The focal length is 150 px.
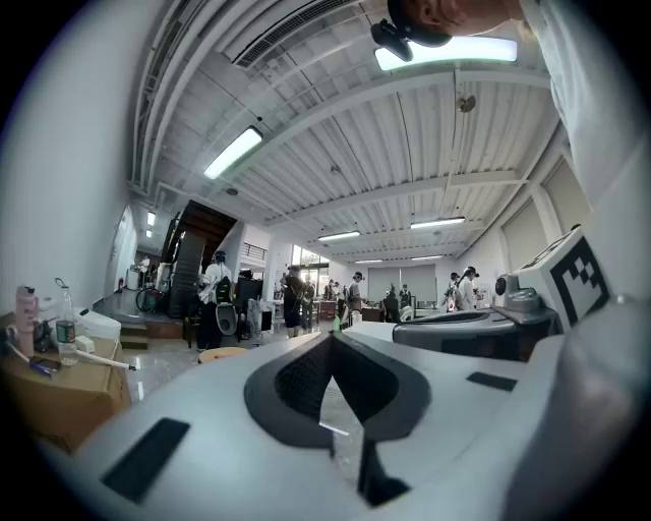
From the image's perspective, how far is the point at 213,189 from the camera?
88.47 inches

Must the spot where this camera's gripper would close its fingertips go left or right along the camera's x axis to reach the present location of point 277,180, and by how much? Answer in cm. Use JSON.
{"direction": "left", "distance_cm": 86.2}

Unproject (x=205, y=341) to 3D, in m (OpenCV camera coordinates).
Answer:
(-1.729, 1.192, 1.669)

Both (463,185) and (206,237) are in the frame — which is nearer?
(463,185)

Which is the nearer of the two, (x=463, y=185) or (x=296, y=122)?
(x=296, y=122)

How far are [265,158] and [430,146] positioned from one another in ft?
7.27

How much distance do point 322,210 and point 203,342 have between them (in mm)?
2986

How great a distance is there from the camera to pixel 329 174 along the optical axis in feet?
7.22

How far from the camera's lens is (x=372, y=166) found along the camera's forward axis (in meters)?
1.98

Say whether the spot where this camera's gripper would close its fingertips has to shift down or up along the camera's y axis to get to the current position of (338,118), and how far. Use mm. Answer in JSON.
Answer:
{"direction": "up", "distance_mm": 1560}

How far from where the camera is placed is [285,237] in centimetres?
432.1

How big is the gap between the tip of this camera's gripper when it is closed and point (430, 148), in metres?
2.41

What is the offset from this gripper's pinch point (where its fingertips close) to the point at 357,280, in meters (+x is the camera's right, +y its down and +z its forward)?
(0.660, 0.469, 3.308)

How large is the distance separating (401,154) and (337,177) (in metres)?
1.01

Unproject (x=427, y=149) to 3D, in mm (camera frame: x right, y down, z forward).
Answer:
(1287, -1404, 1529)

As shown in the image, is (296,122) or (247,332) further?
(247,332)

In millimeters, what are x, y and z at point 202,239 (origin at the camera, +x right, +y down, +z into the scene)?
(-2504, -356, 2559)

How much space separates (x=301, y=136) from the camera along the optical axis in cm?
156.5

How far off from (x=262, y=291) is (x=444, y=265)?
5.71m

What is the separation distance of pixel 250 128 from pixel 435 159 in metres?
2.29

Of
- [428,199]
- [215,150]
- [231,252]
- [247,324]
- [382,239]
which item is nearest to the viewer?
[215,150]

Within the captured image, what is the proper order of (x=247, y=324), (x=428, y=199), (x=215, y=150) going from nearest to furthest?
(x=215, y=150) → (x=428, y=199) → (x=247, y=324)

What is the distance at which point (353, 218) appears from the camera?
354.8 cm

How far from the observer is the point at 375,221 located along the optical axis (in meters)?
3.61

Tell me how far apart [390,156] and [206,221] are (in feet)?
12.92

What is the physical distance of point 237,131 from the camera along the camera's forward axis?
1370mm

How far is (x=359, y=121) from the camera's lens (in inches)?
52.64
